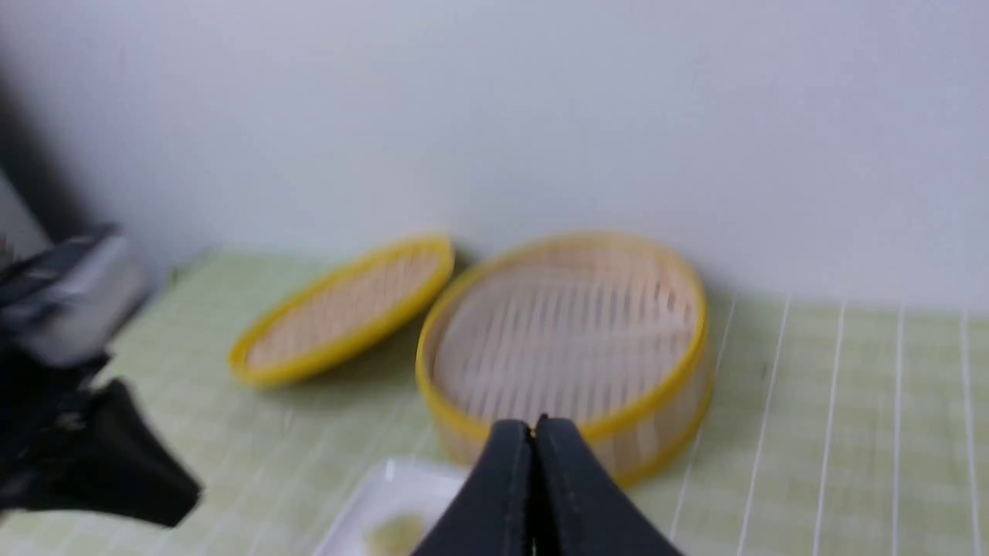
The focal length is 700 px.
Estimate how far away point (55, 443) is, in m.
0.303
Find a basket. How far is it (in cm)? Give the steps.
Position in the image: (565, 337)
Opposite edges: (422, 333), (712, 371)
Apparent size = √((712 − 422)² + (371 − 333)²) = 292 px
Actual size ≈ 26.1 cm
Distance = focal length × actual size ÷ apparent size = 700 × 26.1 ÷ 292 = 62.6 cm
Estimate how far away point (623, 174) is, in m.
0.675
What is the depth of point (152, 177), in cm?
95.0
